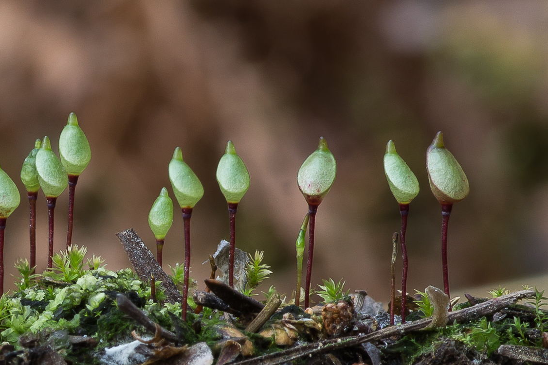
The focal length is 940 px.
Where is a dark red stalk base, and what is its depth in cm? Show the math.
Position in the image: (406, 259)
Edges: (403, 323), (404, 203)
Apparent size = √((404 − 403)² + (323 − 203)²) = 120 px
Actual size ≈ 1.0 cm
Depth = focal length × actual size ÷ apparent size = 940 × 1.0 ÷ 120 = 7.8 cm
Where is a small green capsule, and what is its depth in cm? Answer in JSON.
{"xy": [445, 173], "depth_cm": 8.0}
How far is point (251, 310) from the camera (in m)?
0.079
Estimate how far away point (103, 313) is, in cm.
7.6
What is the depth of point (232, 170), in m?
0.081
